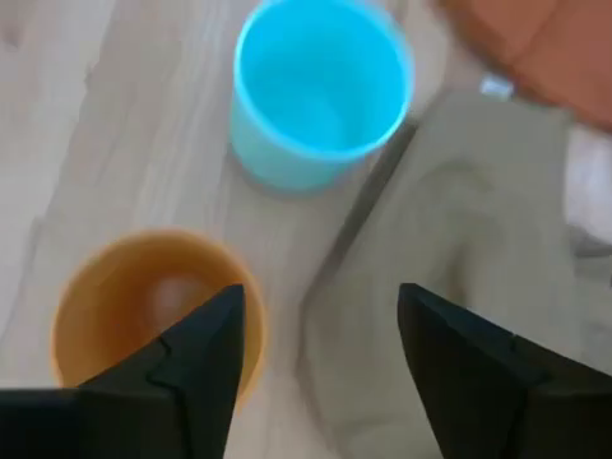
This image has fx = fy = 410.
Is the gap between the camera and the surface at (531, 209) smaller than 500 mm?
yep

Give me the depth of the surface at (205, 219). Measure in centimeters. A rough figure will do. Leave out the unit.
26

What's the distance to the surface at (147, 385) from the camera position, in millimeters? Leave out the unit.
57

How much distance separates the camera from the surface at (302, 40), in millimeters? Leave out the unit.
221

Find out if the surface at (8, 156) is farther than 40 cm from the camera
nope

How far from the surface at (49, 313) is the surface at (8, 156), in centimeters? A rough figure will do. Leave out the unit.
10

